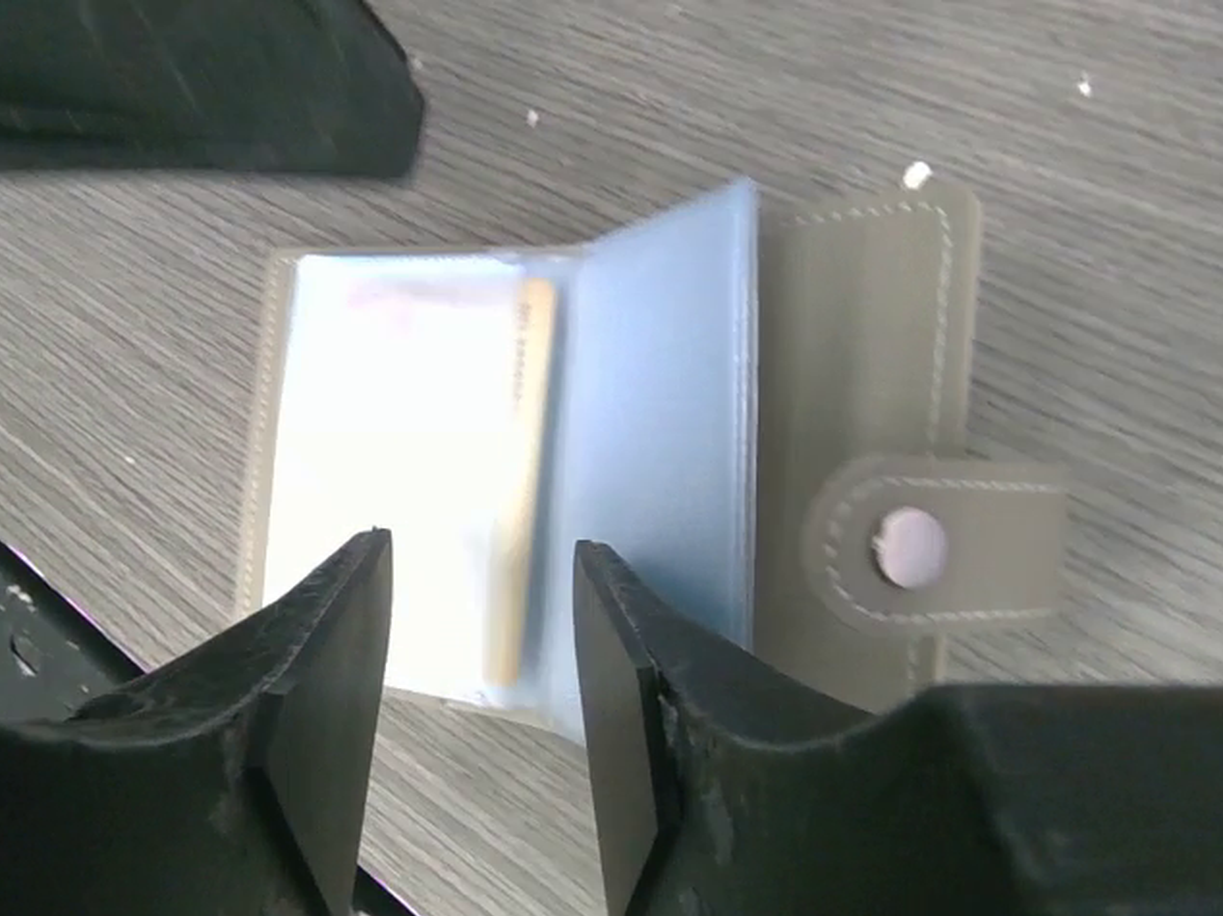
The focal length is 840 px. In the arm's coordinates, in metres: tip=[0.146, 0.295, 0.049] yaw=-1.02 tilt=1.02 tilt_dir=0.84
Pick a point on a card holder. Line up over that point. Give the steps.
Card holder: at (909, 531)
Going straight down, the gripper lands at: (535, 555)
Gap right in the picture ≈ 0.069 m
Gap up in the picture ≈ 0.006 m
Picture right, in the arm's axes = (cos(yaw), sin(yaw)) = (cos(-1.02), sin(-1.02)) = (0.523, -0.852)
Picture up, in the arm's axes = (-sin(yaw), cos(yaw)) = (0.852, 0.523)
Move = gap right · picture right + gap up · picture up = 0.069 · (0.523, -0.852) + 0.006 · (0.852, 0.523) = (0.041, -0.056) m
Target = tip + move = (0.146, 0.295) + (0.041, -0.056) = (0.187, 0.239) m
Distance to move = √(0.041² + (-0.056)²) = 0.069 m
Lined up before the move (within 0.02 m)? 0.069 ≥ 0.02, so no
